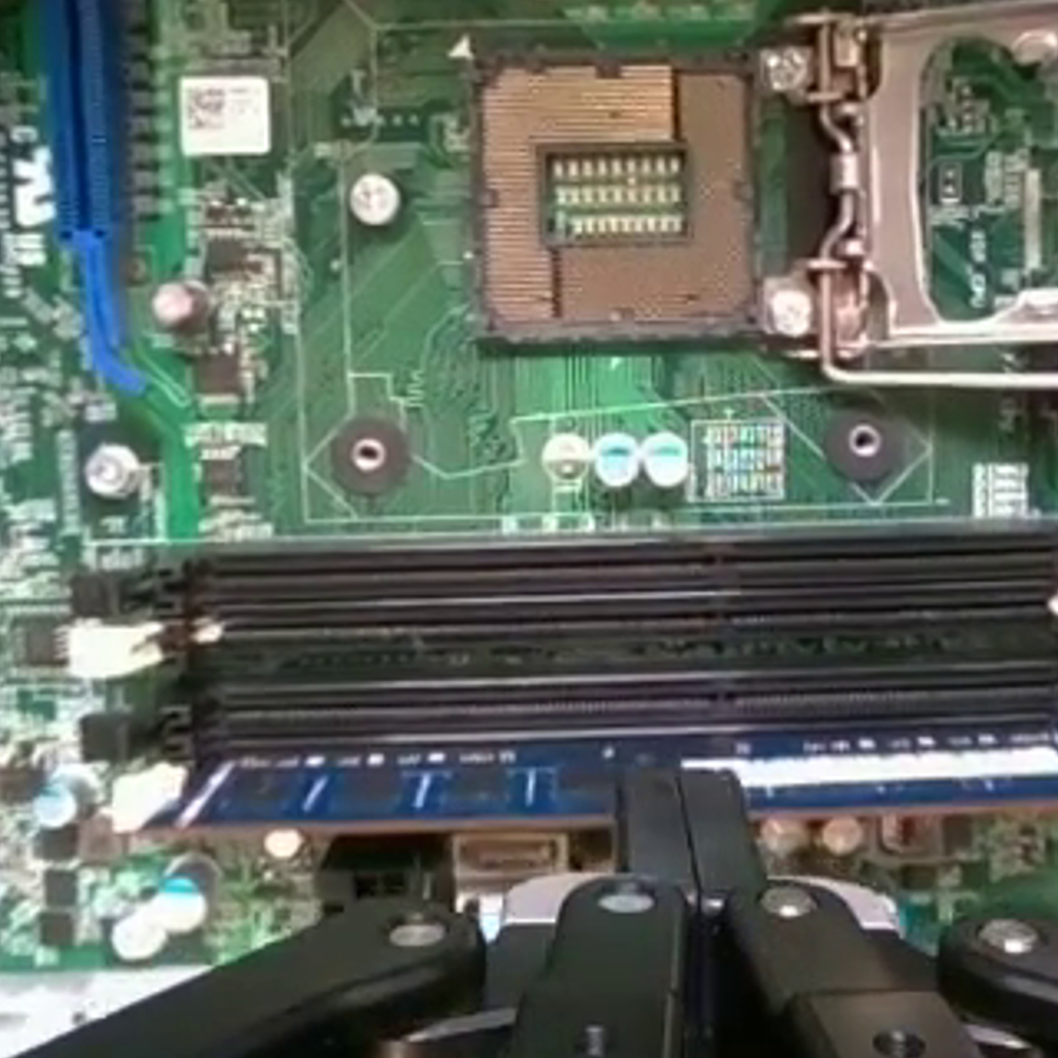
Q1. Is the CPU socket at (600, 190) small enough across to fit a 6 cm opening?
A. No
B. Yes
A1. B

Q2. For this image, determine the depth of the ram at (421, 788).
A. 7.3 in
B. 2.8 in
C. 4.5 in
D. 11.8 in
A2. A

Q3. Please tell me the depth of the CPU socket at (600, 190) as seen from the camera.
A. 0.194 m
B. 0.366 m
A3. A

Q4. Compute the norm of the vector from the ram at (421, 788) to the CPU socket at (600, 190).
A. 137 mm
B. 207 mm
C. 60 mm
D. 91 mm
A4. D

